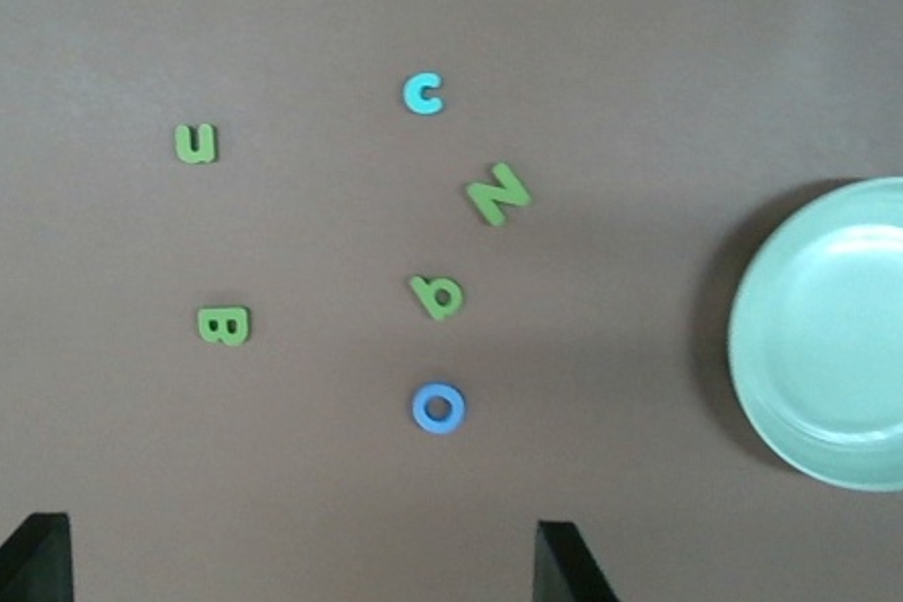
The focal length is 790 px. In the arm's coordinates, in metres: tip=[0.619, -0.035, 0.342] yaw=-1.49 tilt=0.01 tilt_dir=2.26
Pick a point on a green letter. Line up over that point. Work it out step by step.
Green letter: at (485, 196)
Spot straight below the gripper: (344, 306)
Gap right in the picture: about 0.090 m
Gap up in the picture: about 0.069 m
Picture right, in the arm's axes = (cos(yaw), sin(yaw)) = (cos(-1.49), sin(-1.49)) = (0.081, -0.997)
Picture up, in the arm's axes = (-sin(yaw), cos(yaw)) = (0.997, 0.081)
Move = gap right * picture right + gap up * picture up = 0.090 * (0.081, -0.997) + 0.069 * (0.997, 0.081) = (0.076, -0.084) m
Goal = tip + move = (0.619, -0.035) + (0.076, -0.084) = (0.695, -0.119) m
Length of the move = sqrt(0.076^2 + (-0.084)^2) = 0.113 m
Lined up to begin with (within 0.02 m)? 0.113 >= 0.02, so no
